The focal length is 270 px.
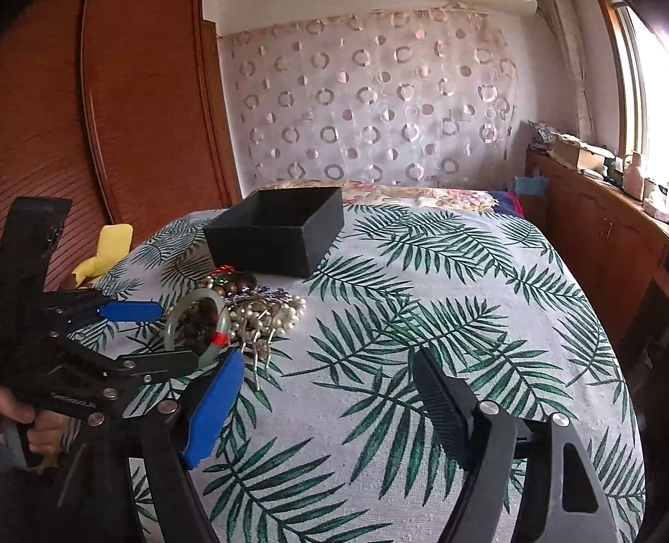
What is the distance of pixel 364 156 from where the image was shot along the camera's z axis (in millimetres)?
2012

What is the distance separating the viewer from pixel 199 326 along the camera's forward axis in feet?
0.684

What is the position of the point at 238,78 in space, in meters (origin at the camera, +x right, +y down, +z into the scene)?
(-0.802, -1.666, 1.798)

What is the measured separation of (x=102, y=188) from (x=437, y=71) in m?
2.120

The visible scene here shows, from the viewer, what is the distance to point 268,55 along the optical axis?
5.432 feet

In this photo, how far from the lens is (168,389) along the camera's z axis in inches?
6.57

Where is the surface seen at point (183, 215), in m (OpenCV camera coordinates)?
(-0.706, -0.271, 1.118)

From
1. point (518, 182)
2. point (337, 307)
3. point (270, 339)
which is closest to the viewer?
point (270, 339)

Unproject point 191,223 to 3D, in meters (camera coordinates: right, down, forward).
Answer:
(-0.280, -0.098, 0.479)

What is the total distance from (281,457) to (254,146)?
2436mm

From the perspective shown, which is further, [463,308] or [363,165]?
[363,165]

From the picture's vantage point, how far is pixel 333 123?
1912 millimetres

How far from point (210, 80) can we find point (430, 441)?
163.7cm

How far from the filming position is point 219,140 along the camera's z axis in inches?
50.17

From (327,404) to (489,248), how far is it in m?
0.258

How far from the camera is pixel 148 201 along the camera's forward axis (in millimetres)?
904

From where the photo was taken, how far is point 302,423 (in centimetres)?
14.6

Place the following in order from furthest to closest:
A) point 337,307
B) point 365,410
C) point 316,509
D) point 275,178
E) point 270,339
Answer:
point 275,178 > point 337,307 > point 270,339 > point 365,410 > point 316,509

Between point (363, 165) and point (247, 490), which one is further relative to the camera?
point (363, 165)

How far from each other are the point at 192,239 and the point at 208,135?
1116 millimetres

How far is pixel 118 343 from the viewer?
21.0cm

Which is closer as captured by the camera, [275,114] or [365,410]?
[365,410]

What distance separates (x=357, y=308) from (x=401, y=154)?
2.017 m
